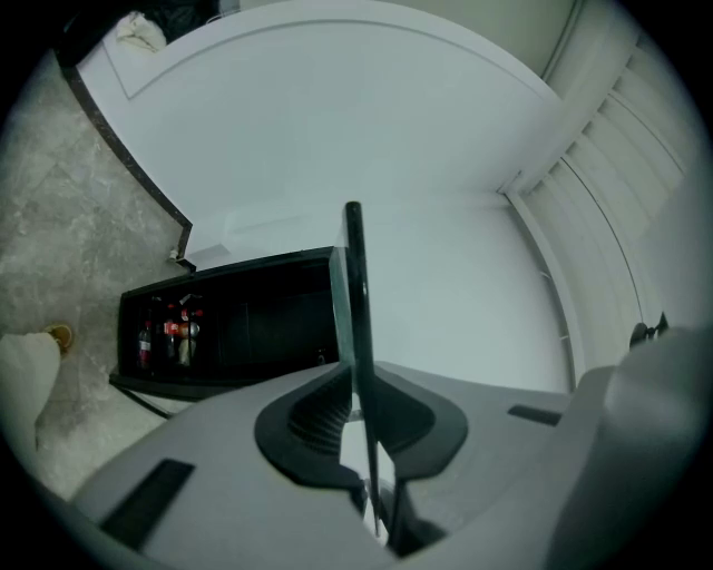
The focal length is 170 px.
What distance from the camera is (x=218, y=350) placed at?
63.4 centimetres

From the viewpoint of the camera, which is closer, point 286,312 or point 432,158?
point 286,312

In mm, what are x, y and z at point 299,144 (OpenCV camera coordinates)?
(-278, -674, 655)

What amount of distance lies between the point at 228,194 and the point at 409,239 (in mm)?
1125

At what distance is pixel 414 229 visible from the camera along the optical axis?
1.015 m

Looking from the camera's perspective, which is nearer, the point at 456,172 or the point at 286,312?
the point at 286,312

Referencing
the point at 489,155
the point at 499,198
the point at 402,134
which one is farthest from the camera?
the point at 499,198

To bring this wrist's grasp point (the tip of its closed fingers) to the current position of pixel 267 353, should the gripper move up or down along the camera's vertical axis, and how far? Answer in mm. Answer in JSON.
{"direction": "down", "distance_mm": 259}

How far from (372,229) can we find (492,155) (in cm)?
104.8

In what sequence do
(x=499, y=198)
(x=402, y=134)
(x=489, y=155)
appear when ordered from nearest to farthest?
(x=402, y=134)
(x=489, y=155)
(x=499, y=198)

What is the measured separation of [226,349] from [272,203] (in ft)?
2.858

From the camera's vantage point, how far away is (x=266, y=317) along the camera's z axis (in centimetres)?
70.5

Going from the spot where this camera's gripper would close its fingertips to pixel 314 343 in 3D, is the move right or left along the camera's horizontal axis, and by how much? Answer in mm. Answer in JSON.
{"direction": "left", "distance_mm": 190}

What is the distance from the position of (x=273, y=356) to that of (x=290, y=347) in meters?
0.088

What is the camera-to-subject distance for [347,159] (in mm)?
795

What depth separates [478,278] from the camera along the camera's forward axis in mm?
944

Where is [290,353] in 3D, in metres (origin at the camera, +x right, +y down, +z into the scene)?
(-0.288, 0.307, 0.671)

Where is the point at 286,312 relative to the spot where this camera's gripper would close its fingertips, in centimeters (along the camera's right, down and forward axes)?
(-32.3, 8.0, 61.2)

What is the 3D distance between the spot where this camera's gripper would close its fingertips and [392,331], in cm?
74.6

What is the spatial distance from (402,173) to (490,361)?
126.8 centimetres

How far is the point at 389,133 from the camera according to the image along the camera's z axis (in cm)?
67.9

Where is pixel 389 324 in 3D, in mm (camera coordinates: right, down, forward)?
(164, 210, 822)

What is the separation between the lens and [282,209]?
0.947 m

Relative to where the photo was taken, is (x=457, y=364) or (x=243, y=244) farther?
(x=243, y=244)

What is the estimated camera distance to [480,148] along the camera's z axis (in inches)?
30.33

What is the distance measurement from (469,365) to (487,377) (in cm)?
16.1

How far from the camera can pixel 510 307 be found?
0.896 meters
